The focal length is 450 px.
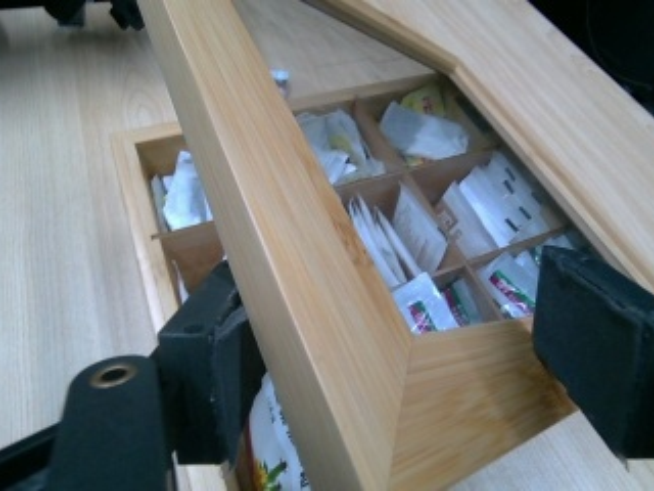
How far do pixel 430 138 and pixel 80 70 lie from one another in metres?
0.320

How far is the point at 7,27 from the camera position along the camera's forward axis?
43.8 cm

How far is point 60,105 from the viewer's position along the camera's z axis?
1.254 ft

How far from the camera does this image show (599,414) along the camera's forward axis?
0.072m

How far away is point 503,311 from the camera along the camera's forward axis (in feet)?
0.704

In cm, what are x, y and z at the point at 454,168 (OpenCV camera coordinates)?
(8.0, -4.8, 27.1)

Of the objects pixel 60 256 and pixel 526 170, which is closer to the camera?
pixel 526 170

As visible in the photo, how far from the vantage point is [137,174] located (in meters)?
0.246

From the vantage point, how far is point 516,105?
418 mm

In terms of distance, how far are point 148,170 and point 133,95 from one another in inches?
6.44

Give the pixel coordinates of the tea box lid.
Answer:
(360, 338)

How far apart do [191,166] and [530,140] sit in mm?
206

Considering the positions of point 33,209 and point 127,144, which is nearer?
point 127,144

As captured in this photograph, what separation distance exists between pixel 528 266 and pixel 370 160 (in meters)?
0.107

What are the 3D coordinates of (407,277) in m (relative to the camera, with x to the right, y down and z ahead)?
(0.042, 0.016, 0.226)

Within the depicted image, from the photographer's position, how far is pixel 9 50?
420 millimetres

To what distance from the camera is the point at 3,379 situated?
255 millimetres

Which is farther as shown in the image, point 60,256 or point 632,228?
point 632,228
